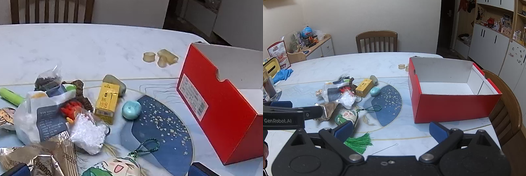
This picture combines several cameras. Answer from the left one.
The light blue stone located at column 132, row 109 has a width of 1.3 inches.
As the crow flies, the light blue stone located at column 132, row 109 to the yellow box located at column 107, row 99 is 1.7 inches.
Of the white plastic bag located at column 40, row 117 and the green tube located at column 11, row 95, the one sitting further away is the green tube.
